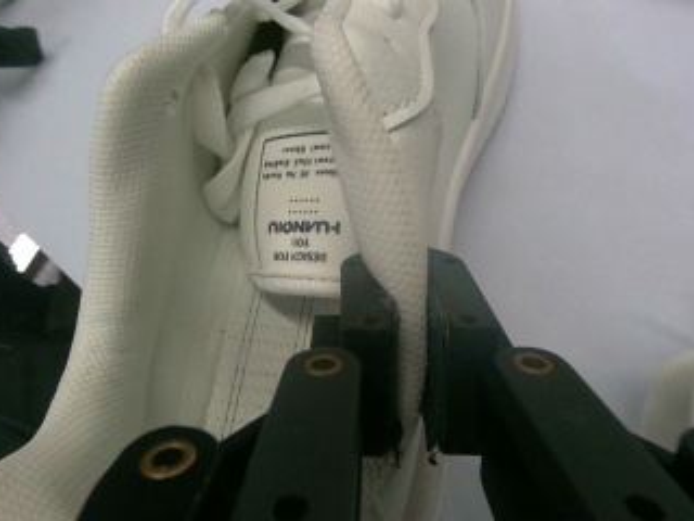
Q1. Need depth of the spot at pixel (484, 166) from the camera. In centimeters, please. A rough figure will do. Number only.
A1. 19

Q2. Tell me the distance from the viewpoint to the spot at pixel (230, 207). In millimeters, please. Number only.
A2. 160

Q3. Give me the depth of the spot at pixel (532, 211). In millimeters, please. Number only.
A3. 176

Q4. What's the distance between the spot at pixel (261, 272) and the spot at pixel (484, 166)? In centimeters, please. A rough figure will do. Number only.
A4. 10

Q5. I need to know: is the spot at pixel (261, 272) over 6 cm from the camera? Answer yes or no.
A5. yes

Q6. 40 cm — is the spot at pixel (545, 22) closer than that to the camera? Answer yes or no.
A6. yes

